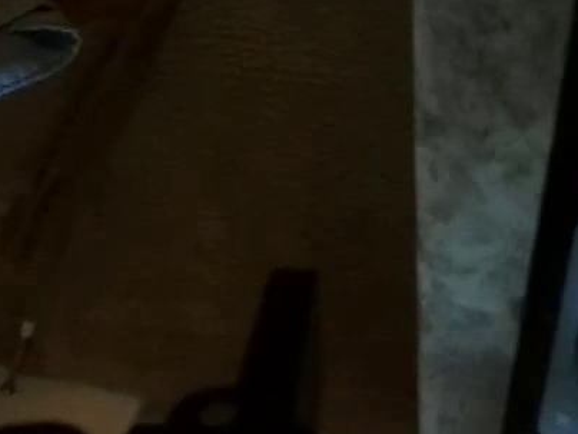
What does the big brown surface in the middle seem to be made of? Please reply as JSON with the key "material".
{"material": "wood"}
What is the distance between the camera and point (560, 301)? Round it.
About 15 cm.
Please tell me the depth of the spot @ (490, 75) as seen from the camera. Round it.
About 17 cm.
What distance separates the spot @ (490, 75) from point (89, 348)? Round it.
About 91 cm.
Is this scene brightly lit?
No, the scene is quite dark.
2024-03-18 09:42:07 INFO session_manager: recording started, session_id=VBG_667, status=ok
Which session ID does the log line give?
VBG_667
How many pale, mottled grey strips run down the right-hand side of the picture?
There is one pale, mottled grey strip.
